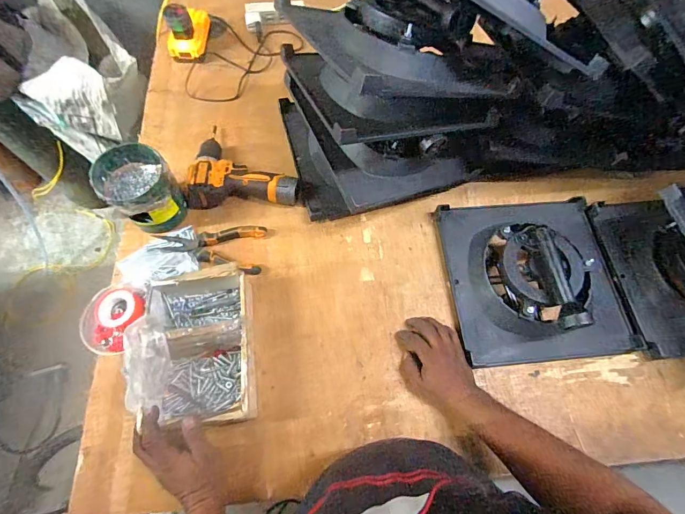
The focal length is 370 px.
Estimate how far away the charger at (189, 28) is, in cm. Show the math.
Edges: (181, 4), (181, 62)
Real size ≈ 13.2 cm
Size in pixels = 62 - 4 = 58 px
Distance = focal length * real size / size in pixels = 370 * 13.2 / 58 = 84.2 cm
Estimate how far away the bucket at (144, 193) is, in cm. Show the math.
Edges: (101, 154), (184, 219)
Real size ≈ 18.9 cm
Size in pixels = sqrt((184 - 101)^2 + (219 - 154)^2) = 105 px
Distance = focal length * real size / size in pixels = 370 * 18.9 / 105 = 66.6 cm
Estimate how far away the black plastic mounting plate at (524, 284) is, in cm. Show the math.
Edges: (437, 208), (642, 347)
Real size ≈ 43.5 cm
Size in pixels = sqrt((642 - 437)^2 + (347 - 208)^2) = 248 px
Distance = focal length * real size / size in pixels = 370 * 43.5 / 248 = 64.9 cm
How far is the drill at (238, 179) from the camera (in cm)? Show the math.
Edges: (197, 152), (300, 203)
Real size ≈ 22.5 cm
Size in pixels = sqrt((300 - 197)^2 + (203 - 152)^2) = 115 px
Distance = focal length * real size / size in pixels = 370 * 22.5 / 115 = 72.4 cm
